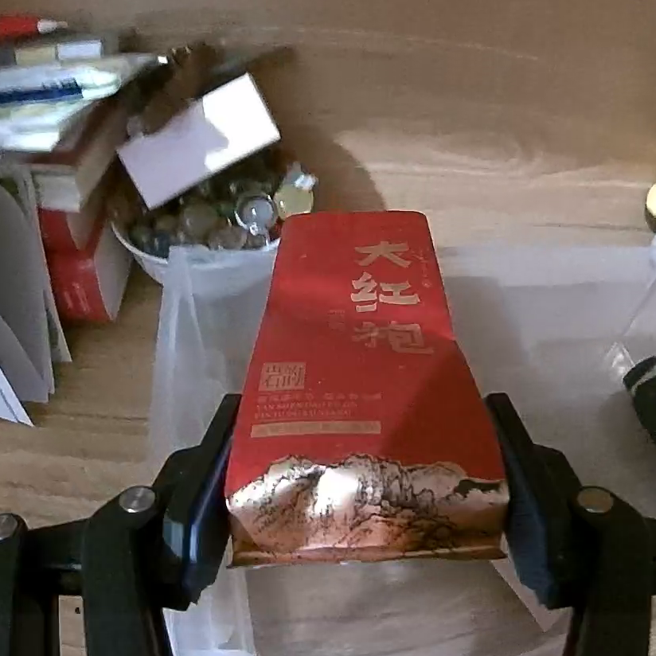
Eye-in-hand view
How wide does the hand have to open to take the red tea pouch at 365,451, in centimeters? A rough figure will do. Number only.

5

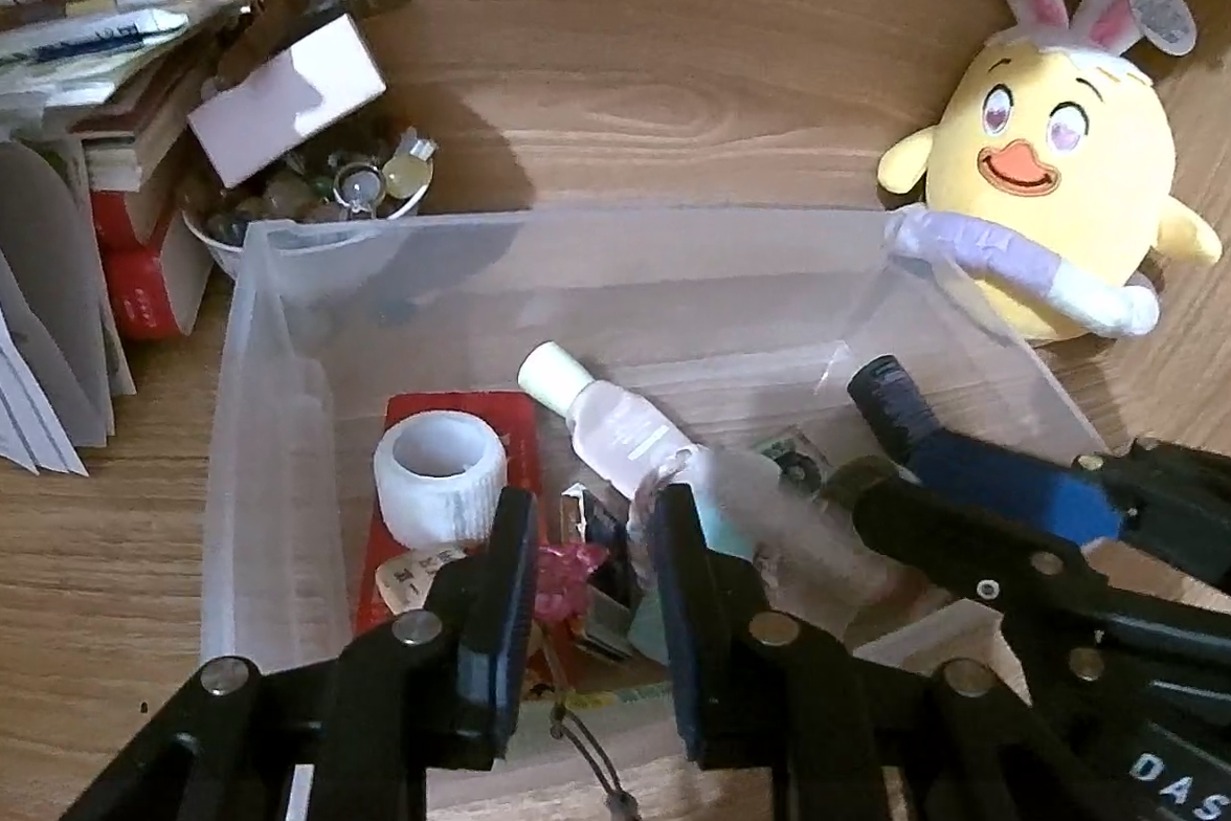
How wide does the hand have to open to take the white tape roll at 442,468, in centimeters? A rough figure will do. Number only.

4

